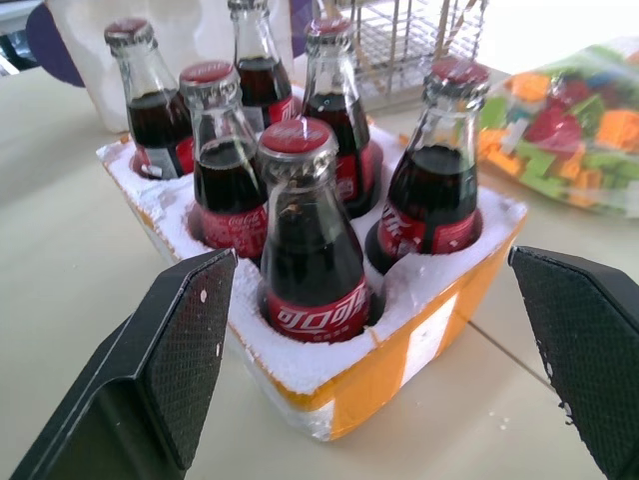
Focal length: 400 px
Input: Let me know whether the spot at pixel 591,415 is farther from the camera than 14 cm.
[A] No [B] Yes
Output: A
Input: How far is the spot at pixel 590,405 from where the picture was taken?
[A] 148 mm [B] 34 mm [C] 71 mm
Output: C
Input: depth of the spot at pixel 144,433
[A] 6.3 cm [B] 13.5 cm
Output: A
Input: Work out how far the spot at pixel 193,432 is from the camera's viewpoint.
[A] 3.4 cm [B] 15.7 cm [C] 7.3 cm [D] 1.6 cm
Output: C
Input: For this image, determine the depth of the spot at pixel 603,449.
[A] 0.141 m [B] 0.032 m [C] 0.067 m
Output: C
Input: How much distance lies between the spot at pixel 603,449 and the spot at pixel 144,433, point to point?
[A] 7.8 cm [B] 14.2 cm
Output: A
